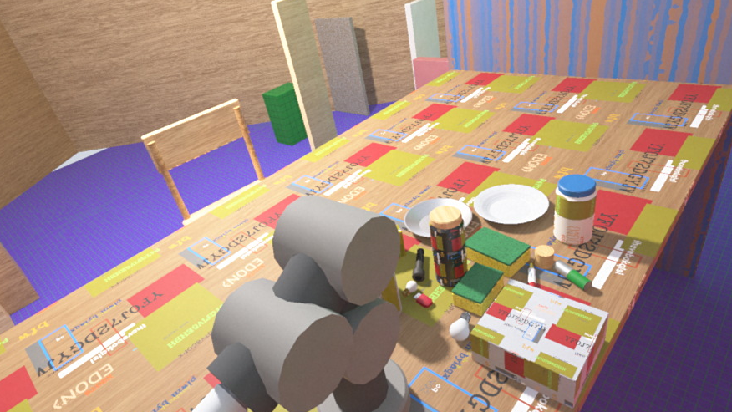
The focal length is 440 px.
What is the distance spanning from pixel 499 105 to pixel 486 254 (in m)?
0.84

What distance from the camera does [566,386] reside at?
57.7 cm

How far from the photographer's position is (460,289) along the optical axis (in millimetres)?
770

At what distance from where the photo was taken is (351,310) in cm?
51.5

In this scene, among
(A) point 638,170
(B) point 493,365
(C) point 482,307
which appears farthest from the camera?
(A) point 638,170

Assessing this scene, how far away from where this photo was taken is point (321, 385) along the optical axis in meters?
0.45

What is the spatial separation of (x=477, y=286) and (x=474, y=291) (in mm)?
14

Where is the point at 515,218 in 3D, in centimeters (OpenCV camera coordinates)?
(32.9, 2.8, 96.2)

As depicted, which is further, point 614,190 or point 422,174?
point 422,174

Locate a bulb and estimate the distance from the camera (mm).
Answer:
(460, 328), 706 mm

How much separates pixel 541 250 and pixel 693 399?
0.97 meters

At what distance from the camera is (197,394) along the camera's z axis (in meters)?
0.73

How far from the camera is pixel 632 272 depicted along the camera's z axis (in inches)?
30.64

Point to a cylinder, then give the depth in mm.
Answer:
(544, 256), 808 mm

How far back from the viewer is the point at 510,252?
82.6 centimetres

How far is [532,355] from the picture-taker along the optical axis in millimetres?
604

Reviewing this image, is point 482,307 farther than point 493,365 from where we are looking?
Yes

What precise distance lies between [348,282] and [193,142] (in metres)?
1.56

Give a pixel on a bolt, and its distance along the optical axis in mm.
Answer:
(419,267), 862 mm

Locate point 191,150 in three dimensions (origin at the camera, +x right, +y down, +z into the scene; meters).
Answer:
(-0.723, -0.232, 1.818)

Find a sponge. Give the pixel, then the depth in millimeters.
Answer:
[497,251], 836 millimeters
